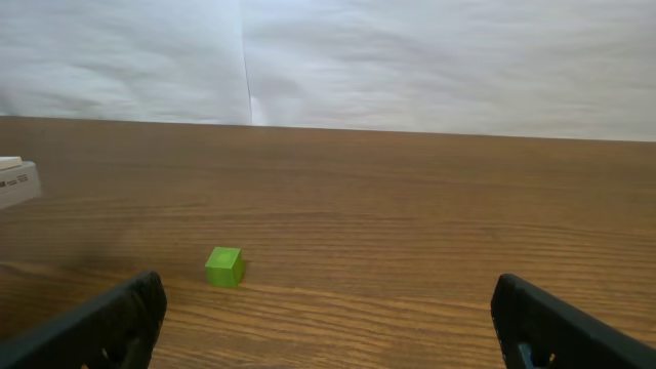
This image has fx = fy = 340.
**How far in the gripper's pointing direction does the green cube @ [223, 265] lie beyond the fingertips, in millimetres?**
159 mm.

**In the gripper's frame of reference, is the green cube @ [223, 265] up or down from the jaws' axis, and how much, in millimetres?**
Down 133 mm.

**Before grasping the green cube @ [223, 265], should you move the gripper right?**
No.

